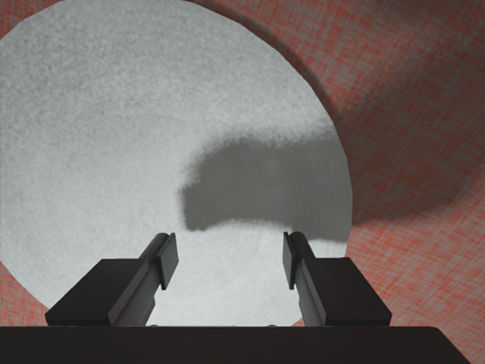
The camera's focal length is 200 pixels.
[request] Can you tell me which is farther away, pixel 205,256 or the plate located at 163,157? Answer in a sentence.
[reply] Measured from the camera, the farther of pixel 205,256 and the plate located at 163,157 is pixel 205,256.
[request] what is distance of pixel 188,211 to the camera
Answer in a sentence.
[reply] Pixel 188,211 sits 14.0 centimeters from the camera.
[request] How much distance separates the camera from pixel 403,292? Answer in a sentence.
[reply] From where the picture was taken, pixel 403,292 is about 15.7 centimeters away.
